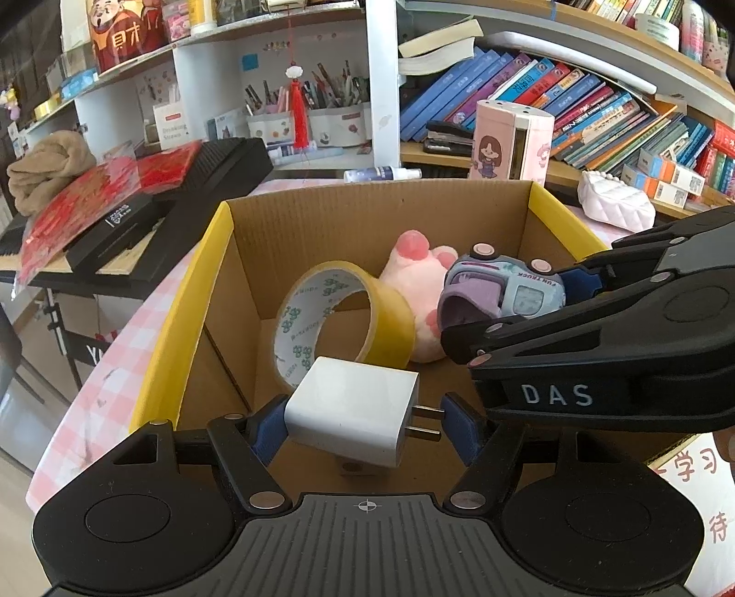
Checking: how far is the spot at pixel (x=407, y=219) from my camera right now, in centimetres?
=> The spot at pixel (x=407, y=219) sits about 24.3 centimetres away.
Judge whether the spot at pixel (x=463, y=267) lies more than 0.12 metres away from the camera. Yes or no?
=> yes
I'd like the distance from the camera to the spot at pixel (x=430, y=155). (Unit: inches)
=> About 19.6 inches from the camera.
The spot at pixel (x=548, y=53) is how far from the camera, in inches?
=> Depth: 14.3 inches.
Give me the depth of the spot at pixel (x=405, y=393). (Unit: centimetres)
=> I'd say 13.1 centimetres.
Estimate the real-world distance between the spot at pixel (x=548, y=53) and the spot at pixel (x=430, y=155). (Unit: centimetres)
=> ~27.6 centimetres
